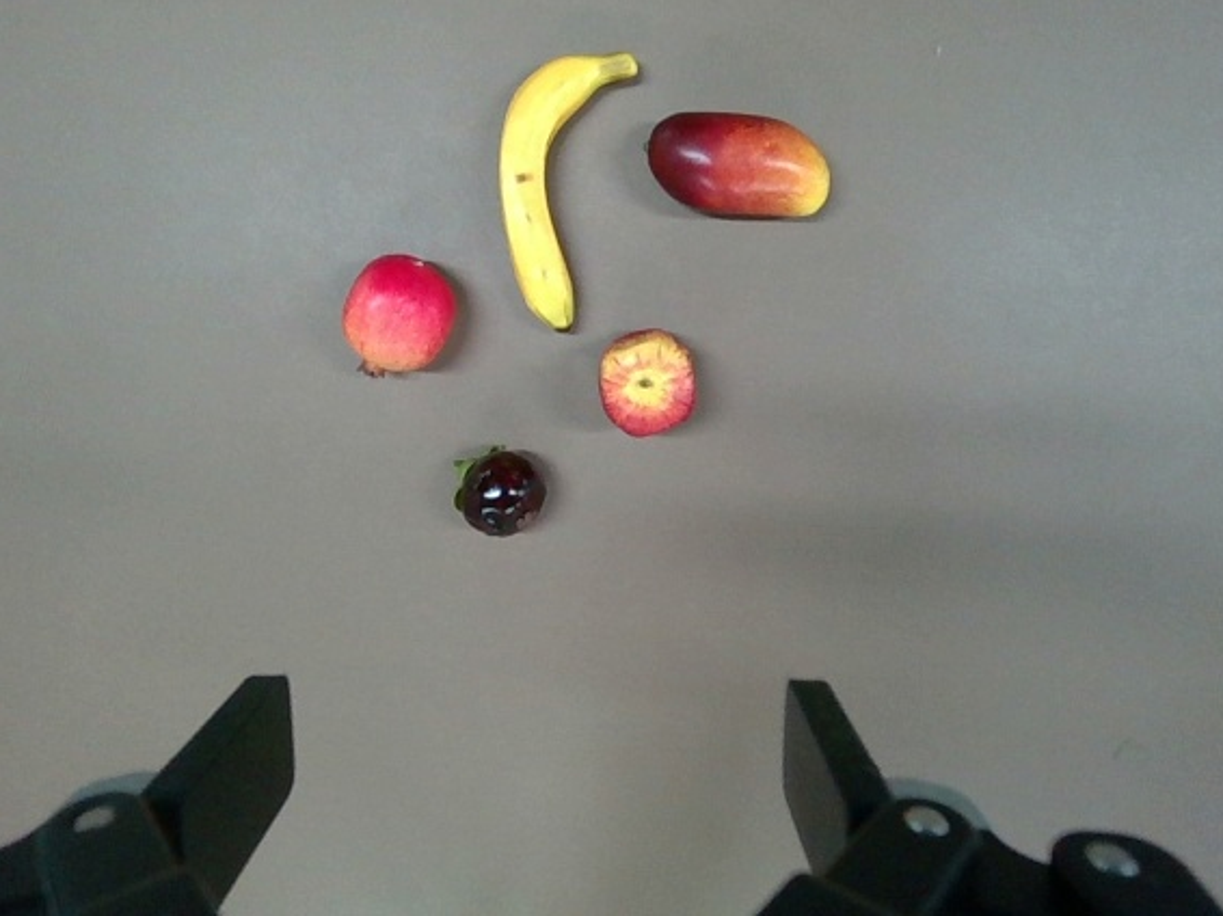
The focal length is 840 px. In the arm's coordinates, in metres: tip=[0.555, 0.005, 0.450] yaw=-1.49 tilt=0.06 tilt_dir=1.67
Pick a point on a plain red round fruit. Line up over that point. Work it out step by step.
Plain red round fruit: pixel (398, 310)
Going straight down, the gripper lands at: (617, 435)
Offset right in the image ≈ -0.140 m
Offset up in the image ≈ 0.093 m
Image right, in the arm's axes = (cos(yaw), sin(yaw)) = (cos(-1.49), sin(-1.49)) = (0.081, -0.997)
Image up, in the arm's axes = (-sin(yaw), cos(yaw)) = (0.997, 0.081)
Move = offset right × image right + offset up × image up = -0.140 × (0.081, -0.997) + 0.093 × (0.997, 0.081) = (0.081, 0.147) m
New position = tip + move = (0.555, 0.005) + (0.081, 0.147) = (0.636, 0.152) m
Length of the move = √(0.081² + 0.147²) = 0.168 m
Lined up before the move (within 0.02 m)? 0.168 ≥ 0.02, so no
